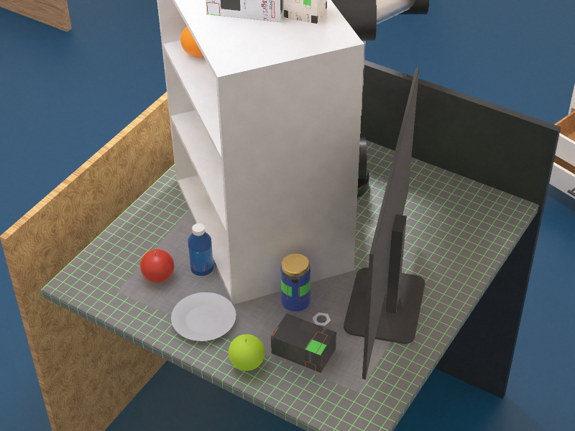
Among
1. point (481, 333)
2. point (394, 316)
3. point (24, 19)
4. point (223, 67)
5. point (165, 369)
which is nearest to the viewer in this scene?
point (223, 67)

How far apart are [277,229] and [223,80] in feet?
1.527

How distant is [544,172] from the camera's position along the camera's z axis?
2.796 meters

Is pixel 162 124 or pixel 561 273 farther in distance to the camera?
pixel 561 273

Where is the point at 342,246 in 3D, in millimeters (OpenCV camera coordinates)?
(133, 74, 2629)

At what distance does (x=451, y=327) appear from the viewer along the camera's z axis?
2567 millimetres

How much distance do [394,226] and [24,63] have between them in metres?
2.855

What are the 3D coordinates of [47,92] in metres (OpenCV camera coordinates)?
(-1.030, -0.528, 4.647)

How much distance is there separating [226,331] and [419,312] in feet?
1.514

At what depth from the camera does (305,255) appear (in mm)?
2604

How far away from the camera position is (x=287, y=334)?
2475mm

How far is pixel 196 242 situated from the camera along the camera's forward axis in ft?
8.618

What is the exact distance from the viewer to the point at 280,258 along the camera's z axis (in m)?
2.578

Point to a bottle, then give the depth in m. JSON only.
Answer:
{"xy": [200, 251], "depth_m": 2.636}

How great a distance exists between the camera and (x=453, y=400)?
11.294ft

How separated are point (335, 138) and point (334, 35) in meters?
0.241

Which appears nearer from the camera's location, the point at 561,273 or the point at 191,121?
the point at 191,121

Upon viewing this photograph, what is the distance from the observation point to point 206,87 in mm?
2506

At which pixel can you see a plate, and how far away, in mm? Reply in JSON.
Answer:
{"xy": [203, 316], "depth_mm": 2594}
